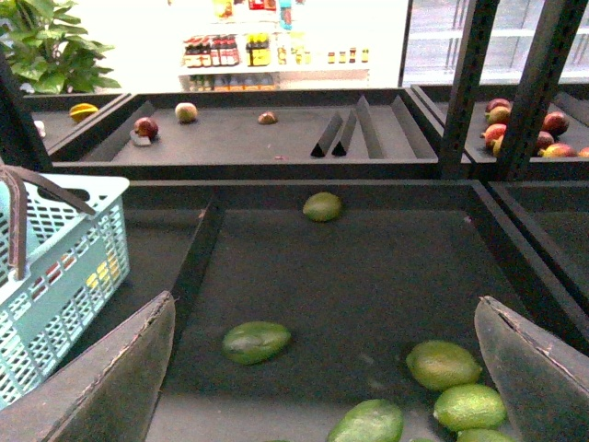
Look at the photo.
shallower of point column 197, row 380 and point column 235, row 267: point column 197, row 380
point column 200, row 275 / point column 235, row 267 distance (centimetres): 7.2
distance from camera to point column 139, row 390 (centimetres): 8.0
